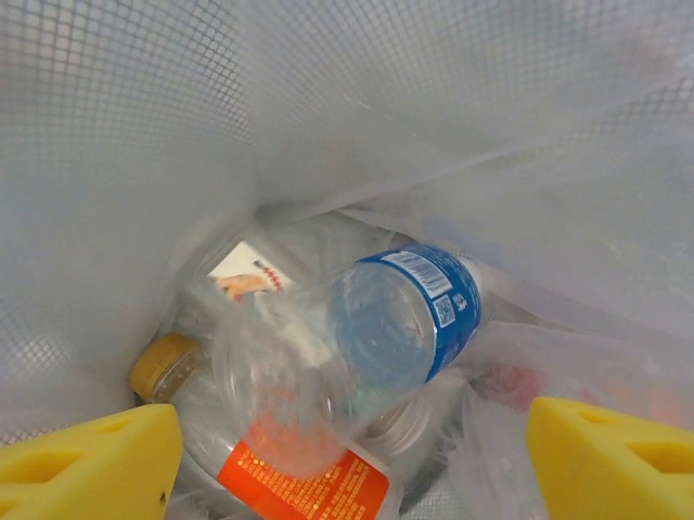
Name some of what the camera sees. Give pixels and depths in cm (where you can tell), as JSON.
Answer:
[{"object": "yellow cap", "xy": [164, 368], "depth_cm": 22.5}, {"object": "orange-labelled bottle", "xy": [305, 482]}, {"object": "blue-labelled bottle", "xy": [407, 314]}]

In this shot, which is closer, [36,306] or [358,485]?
[36,306]

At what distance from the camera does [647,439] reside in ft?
0.231

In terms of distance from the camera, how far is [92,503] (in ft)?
0.211

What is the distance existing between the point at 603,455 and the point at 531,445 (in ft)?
0.089

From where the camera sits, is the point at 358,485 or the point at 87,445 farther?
the point at 358,485

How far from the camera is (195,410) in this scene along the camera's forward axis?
238 millimetres

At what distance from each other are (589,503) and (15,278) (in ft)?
0.566

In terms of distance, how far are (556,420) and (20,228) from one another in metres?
0.155

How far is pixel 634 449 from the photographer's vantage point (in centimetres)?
6.9

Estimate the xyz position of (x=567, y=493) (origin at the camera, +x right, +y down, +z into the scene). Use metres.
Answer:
(0.041, 0.043, 0.078)

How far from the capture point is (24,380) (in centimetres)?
17.8

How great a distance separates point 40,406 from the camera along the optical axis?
0.639 feet

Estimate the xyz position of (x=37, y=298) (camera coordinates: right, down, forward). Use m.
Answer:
(-0.116, 0.014, 0.156)

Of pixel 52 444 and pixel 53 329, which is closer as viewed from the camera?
pixel 52 444

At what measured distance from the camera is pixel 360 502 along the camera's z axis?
20.6 centimetres

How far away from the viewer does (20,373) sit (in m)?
0.174
